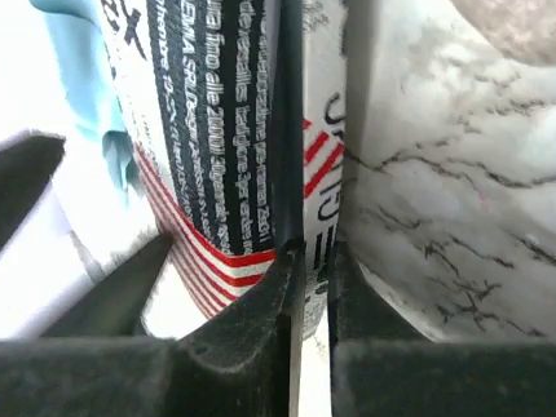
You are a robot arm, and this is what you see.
(1) What's the approach-axis offset to the light blue cloth at (x=64, y=0) from the fingertips?
(a) 2 cm
(b) 13 cm
(c) 4 cm
(d) 7 cm
Solution: (b)
(2) How far should the hand move laterally to line up with the light blue cloth at (x=64, y=0)?
(a) 12 cm to the left
(b) 12 cm to the right
Solution: (a)
